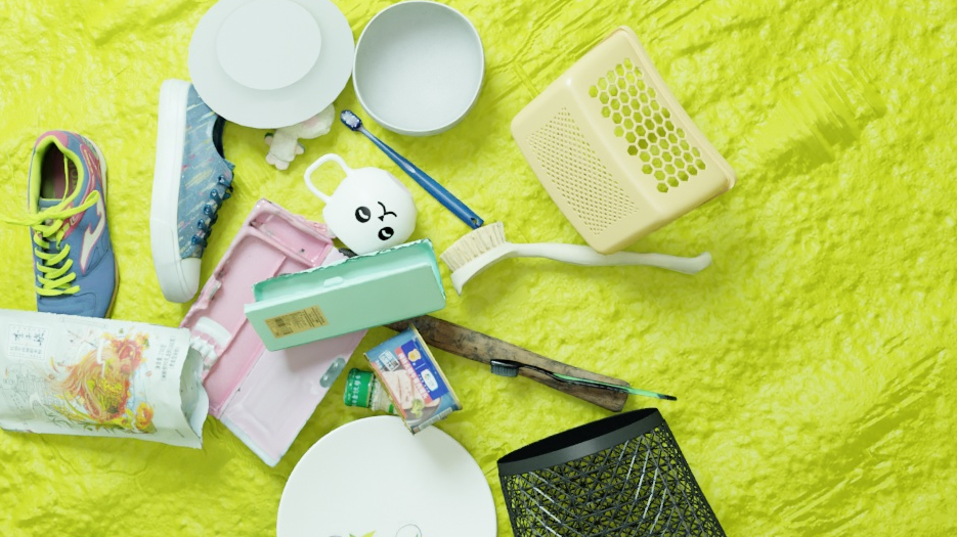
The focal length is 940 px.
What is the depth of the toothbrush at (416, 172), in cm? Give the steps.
Edges: (340, 112), (481, 227)
True span parallel to the image plane ≈ 19.0 cm
Span in pixels = √((481 - 340)² + (227 - 112)²) = 182 px
Depth = focal length × true span / span in pixels = 940 × 19.0 / 182 = 98.1 cm
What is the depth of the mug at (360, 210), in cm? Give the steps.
Edges: (330, 153), (380, 250)
True span parallel to the image plane ≈ 11.0 cm
Span in pixels = √((380 - 330)² + (250 - 153)²) = 109 px
Depth = focal length × true span / span in pixels = 940 × 11.0 / 109 = 94.9 cm
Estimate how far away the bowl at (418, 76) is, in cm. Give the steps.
Edges: (418, 0), (418, 136)
True span parallel to the image plane ≈ 13.8 cm
Span in pixels = 136 - 0 = 136 px
Depth = focal length × true span / span in pixels = 940 × 13.8 / 136 = 95.4 cm
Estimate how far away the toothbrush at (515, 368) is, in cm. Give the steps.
Edges: (490, 369), (676, 397)
True span parallel to the image plane ≈ 19.0 cm
Span in pixels = √((676 - 490)² + (397 - 369)²) = 188 px
Depth = focal length × true span / span in pixels = 940 × 19.0 / 188 = 95.0 cm
